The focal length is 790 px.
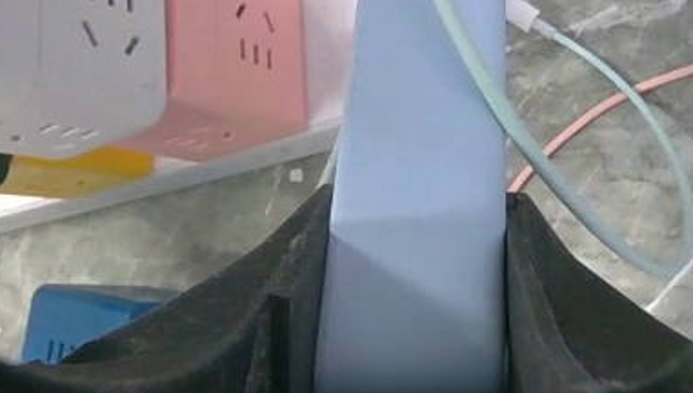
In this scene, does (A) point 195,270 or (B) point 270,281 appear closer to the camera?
(B) point 270,281

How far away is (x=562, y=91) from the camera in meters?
0.264

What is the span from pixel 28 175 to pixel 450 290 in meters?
0.246

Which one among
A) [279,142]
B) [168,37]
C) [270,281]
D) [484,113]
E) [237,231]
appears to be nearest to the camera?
[270,281]

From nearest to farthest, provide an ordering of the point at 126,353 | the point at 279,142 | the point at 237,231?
the point at 126,353 → the point at 279,142 → the point at 237,231

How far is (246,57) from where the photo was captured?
27.1 cm

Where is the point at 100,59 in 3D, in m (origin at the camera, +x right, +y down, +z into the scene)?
(-0.067, -0.038, 0.226)

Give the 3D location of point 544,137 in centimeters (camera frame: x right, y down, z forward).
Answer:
(6.9, -2.0, 26.7)

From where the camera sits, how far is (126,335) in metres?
0.087

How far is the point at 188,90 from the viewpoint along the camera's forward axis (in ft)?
0.814

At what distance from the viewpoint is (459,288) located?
0.378 feet

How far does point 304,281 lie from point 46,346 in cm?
23.4

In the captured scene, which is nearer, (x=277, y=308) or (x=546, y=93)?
(x=277, y=308)

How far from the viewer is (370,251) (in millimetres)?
119

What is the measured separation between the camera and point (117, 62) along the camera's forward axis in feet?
0.754

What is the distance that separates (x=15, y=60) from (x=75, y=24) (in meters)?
0.020

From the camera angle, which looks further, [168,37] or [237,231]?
[237,231]

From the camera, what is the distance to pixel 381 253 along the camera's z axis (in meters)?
0.119

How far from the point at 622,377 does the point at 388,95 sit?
0.238 ft

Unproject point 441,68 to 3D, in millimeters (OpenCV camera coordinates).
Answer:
(16, -22, 131)

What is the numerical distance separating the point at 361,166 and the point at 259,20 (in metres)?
0.169

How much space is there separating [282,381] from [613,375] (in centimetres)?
4.6

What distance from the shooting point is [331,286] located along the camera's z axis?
4.66 inches
